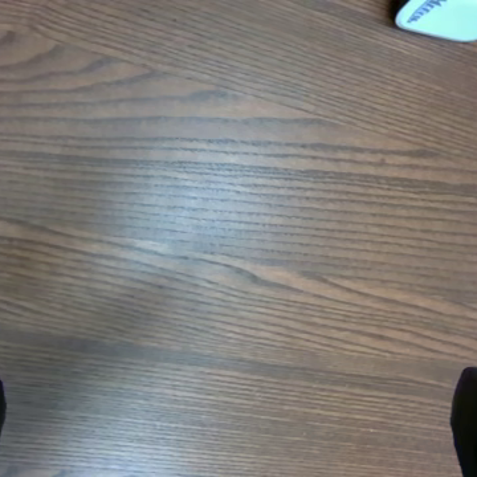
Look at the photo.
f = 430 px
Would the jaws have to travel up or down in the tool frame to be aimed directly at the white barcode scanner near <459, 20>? up
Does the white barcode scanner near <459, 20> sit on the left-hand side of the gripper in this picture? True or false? False
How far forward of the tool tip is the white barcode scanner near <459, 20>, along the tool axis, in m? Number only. 0.299
